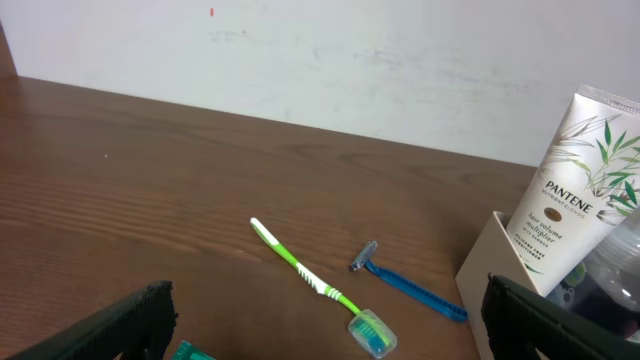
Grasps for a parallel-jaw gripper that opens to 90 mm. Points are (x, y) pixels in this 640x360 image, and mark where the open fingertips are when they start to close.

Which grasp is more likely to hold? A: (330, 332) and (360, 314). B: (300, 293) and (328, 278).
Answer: B

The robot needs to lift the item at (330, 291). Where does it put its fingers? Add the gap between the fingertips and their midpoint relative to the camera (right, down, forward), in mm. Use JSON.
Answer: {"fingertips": [[284, 275], [306, 261]], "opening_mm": 29, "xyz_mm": [-26, 86, 319]}

